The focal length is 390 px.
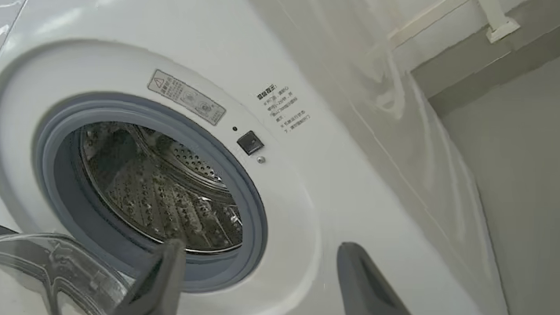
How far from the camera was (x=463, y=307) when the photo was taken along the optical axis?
17.35 inches

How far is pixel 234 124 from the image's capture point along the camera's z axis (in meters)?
0.39

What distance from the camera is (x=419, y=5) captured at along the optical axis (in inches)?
42.57

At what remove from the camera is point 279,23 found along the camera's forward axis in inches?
12.94

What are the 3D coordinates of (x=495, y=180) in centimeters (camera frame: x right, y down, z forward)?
(42.2, 4.7, 80.0)

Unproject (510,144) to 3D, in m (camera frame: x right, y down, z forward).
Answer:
(0.480, -0.026, 0.857)

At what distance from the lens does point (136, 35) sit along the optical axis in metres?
0.33

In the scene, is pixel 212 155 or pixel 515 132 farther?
pixel 515 132

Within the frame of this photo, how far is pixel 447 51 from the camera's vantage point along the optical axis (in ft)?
3.83

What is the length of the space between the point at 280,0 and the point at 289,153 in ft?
0.44

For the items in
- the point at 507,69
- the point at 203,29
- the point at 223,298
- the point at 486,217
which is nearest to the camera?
the point at 203,29

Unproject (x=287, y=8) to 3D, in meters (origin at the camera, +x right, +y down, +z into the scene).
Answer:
(0.005, -0.132, 0.357)

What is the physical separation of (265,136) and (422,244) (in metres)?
0.19

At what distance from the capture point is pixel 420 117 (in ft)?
2.02

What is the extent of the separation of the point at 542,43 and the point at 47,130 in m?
1.08

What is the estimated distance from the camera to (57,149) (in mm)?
489

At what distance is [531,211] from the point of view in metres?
0.69

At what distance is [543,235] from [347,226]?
1.384ft

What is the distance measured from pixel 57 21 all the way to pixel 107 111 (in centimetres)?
9.9

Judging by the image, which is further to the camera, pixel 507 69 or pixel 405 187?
pixel 507 69

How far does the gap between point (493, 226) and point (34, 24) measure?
2.451 feet

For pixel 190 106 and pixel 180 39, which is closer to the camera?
pixel 180 39

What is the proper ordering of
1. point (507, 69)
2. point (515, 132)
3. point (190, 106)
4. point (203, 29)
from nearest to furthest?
point (203, 29)
point (190, 106)
point (515, 132)
point (507, 69)
